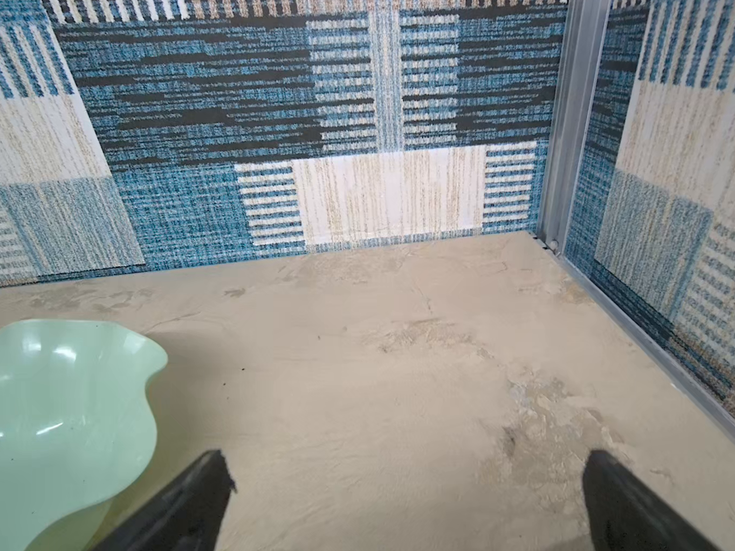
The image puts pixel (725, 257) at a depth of 27 centimetres.
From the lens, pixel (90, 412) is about 27 centimetres away.
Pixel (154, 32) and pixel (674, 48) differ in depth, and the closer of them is pixel (674, 48).
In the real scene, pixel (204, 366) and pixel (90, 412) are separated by 8 centimetres, point to point.
